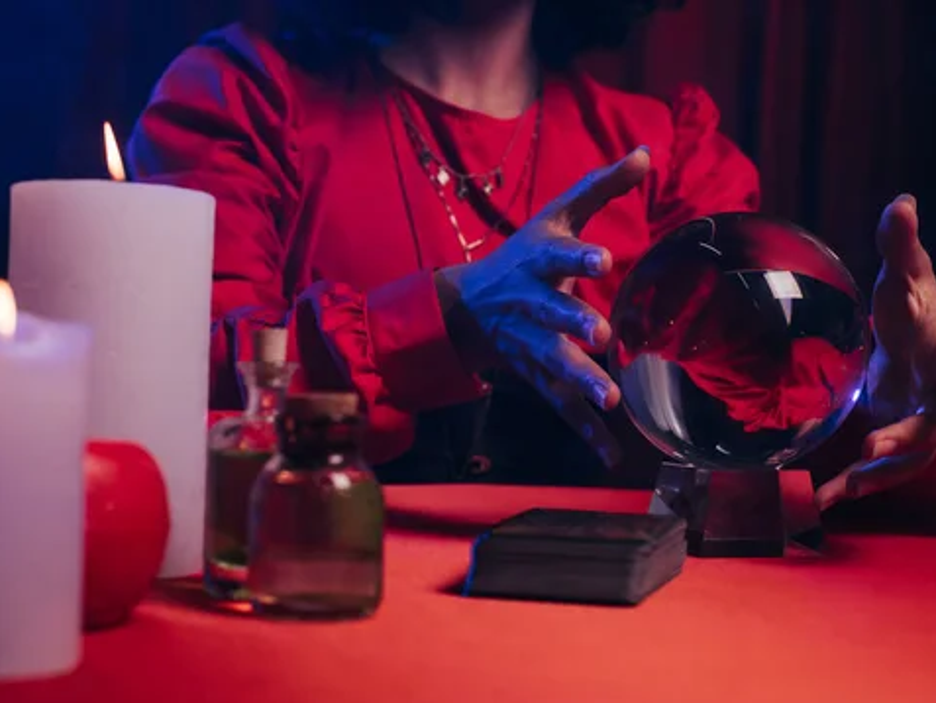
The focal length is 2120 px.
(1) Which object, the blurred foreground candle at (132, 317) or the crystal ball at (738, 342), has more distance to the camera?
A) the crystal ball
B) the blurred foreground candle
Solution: A
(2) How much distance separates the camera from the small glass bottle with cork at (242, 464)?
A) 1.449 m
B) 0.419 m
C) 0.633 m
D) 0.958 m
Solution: D
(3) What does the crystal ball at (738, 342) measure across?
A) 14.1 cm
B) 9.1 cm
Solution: A
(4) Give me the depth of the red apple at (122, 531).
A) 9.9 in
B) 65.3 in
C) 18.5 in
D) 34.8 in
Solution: D
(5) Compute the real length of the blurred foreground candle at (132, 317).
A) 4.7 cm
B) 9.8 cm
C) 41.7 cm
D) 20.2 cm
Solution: D
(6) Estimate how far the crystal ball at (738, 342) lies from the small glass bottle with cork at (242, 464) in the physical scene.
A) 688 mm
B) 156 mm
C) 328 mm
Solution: C
